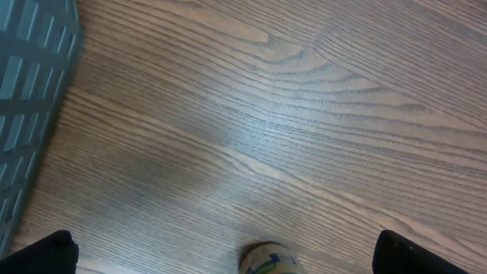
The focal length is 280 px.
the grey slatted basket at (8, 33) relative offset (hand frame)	left: 10.7 centimeters, then up: 6.2 centimeters, then forward: 8.7 centimeters
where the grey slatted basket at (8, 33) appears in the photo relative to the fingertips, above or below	above
